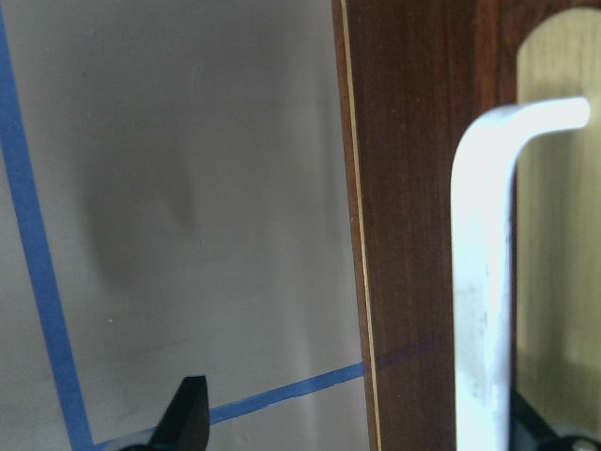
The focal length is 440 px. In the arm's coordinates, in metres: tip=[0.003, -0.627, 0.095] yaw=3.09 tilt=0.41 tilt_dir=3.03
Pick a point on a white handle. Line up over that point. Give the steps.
White handle: pixel (489, 149)
Going straight down, the gripper lands at: (256, 306)
Gap right in the picture ≈ 0.023 m
Gap up in the picture ≈ 0.083 m
Picture right, in the arm's axes = (cos(yaw), sin(yaw)) = (cos(3.09), sin(3.09)) = (-0.999, 0.052)
Picture up, in the arm's axes = (-sin(yaw), cos(yaw)) = (-0.052, -0.999)
Move = gap right × picture right + gap up × picture up = 0.023 × (-0.999, 0.052) + 0.083 × (-0.052, -0.999) = (-0.027, -0.082) m
Target = tip + move = (0.003, -0.627) + (-0.027, -0.082) = (-0.024, -0.709) m
Distance to move = √((-0.027)² + (-0.082)²) = 0.086 m
Lined up to begin with (within 0.02 m)? 0.086 ≥ 0.02, so no
